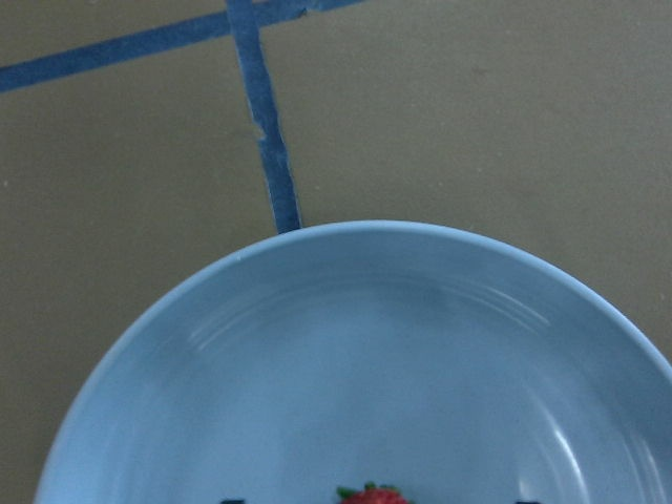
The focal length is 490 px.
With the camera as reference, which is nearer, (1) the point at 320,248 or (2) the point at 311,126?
(1) the point at 320,248

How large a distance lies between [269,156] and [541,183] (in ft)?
0.312

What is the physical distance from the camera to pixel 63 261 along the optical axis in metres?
0.172

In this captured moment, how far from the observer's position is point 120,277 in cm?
17.1

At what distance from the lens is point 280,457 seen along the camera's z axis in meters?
0.155

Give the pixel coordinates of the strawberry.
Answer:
(369, 494)

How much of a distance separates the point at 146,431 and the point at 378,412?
73 mm

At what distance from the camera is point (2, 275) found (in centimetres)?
17.3

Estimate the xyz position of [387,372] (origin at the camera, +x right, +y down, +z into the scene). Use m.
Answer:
(0.016, 0.040, 0.157)

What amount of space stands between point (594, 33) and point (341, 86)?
0.301ft

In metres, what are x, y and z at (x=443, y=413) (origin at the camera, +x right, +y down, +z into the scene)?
(0.034, 0.052, 0.155)

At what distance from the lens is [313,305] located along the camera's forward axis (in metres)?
0.158

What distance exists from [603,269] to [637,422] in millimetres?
49

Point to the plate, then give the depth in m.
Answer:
[315, 348], 0.159 m

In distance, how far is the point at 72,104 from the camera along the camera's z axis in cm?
17.8

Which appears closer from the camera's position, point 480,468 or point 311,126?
point 480,468

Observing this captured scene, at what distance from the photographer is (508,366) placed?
0.155 metres

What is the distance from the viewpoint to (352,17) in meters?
0.177
